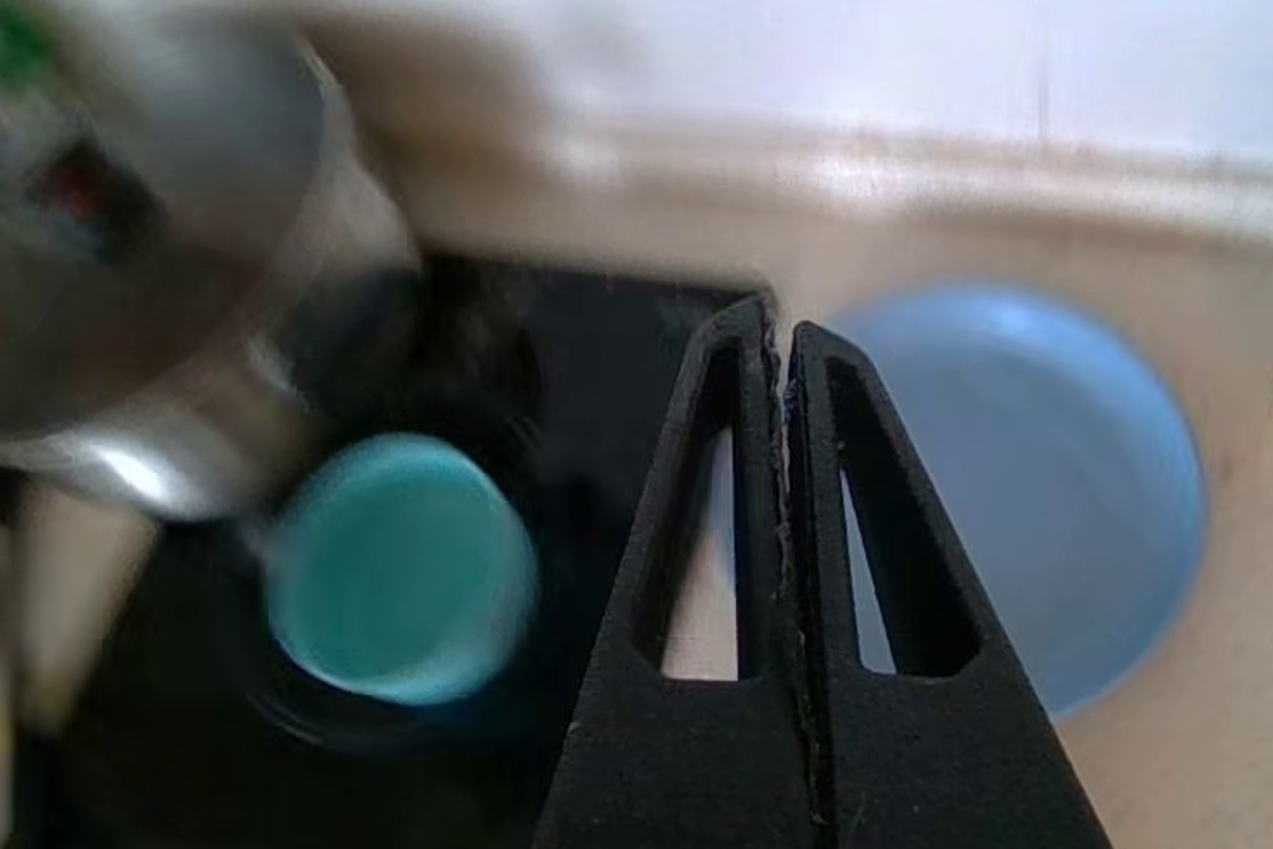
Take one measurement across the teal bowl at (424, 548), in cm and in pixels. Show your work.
Real span ≈ 11.4 cm
Opposite edges: (322, 680), (484, 472)
Span in pixels = √((484 - 322)² + (680 - 472)²) = 264 px
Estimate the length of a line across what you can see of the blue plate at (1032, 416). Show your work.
Real span ≈ 17.8 cm
Opposite edges: (960, 288), (1158, 637)
Span in pixels = √((1158 - 960)² + (637 - 288)²) = 401 px
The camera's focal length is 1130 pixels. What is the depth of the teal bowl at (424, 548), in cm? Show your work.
Depth = focal length · real span / span in pixels = 1130 · 11.4 / 264 = 48.8 cm
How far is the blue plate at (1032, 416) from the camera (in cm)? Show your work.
Depth = focal length · real span / span in pixels = 1130 · 17.8 / 401 = 50.2 cm
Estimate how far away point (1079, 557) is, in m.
0.459
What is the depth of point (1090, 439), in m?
0.480
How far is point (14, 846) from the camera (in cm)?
52.2
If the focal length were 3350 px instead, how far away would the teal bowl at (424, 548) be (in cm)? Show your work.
Depth = focal length · real span / span in pixels = 3350 · 11.4 / 264 = 144.7 cm
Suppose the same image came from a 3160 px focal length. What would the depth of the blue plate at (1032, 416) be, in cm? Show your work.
Depth = focal length · real span / span in pixels = 3160 · 17.8 / 401 = 140.3 cm
